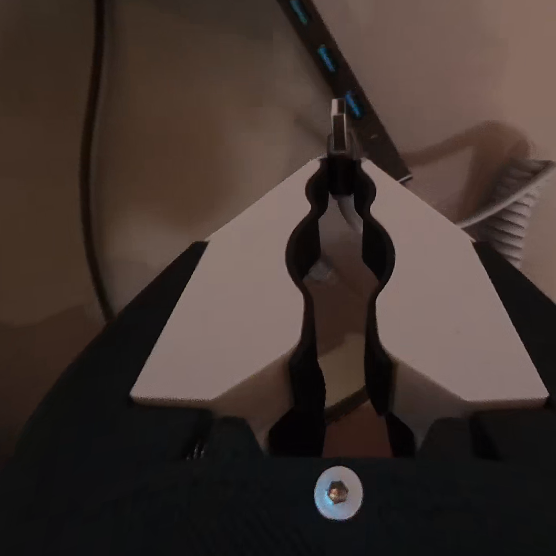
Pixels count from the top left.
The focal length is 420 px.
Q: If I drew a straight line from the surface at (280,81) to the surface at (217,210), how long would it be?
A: approximately 6.9 cm
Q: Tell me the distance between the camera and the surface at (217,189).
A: approximately 20.8 cm
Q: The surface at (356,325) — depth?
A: approximately 20.9 cm
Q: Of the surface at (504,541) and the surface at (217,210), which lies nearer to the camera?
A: the surface at (504,541)
